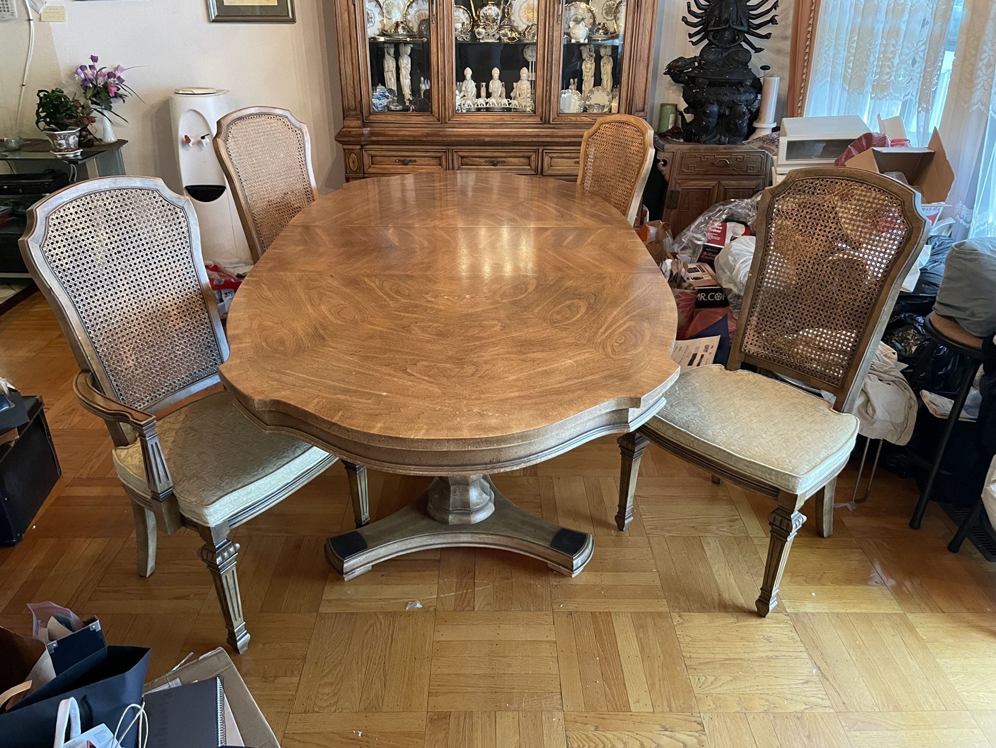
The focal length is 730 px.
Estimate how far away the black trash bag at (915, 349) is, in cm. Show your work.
Edge pixels: (888, 323), (957, 390)
Real size ~ 28.9 cm
Size in the image = sqrt((957 - 888)**2 + (390 - 323)**2) = 96 px
Depth = focal length * real size / size in the image = 730 * 28.9 / 96 = 219.8 cm
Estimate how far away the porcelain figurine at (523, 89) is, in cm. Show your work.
Edge pixels: (522, 67), (524, 111)
Real size ~ 21.0 cm
Size in the image = sqrt((524 - 522)**2 + (111 - 67)**2) = 44 px
Depth = focal length * real size / size in the image = 730 * 21.0 / 44 = 348.4 cm
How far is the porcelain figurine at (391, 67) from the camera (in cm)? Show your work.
Edge pixels: (389, 43), (390, 89)
Real size ~ 21.3 cm
Size in the image = sqrt((390 - 389)**2 + (89 - 43)**2) = 46 px
Depth = focal length * real size / size in the image = 730 * 21.3 / 46 = 338.0 cm
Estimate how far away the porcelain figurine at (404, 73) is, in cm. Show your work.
Edge pixels: (404, 43), (405, 104)
Real size ~ 28.1 cm
Size in the image = sqrt((405 - 404)**2 + (104 - 43)**2) = 61 px
Depth = focal length * real size / size in the image = 730 * 28.1 / 61 = 336.3 cm
